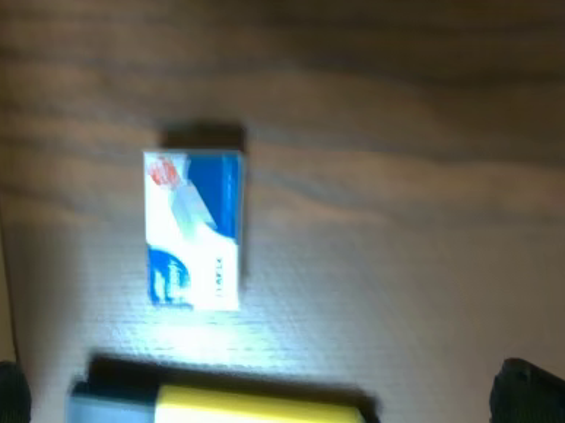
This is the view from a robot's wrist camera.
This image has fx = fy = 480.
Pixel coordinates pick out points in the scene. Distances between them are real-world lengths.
The vector from point (367, 333) to point (408, 57) has a length of 4 in.
The scene depth at point (562, 13) is 6 in.
Point (367, 333) sits 7 in from the camera.
Point (408, 57) lies at roughly 6 in from the camera.
Looking through the camera, point (241, 267) is about 7 in away.
Point (197, 171) appears at a camera distance of 6 in.
Seen from the camera, point (476, 9) lies at a depth of 6 in.
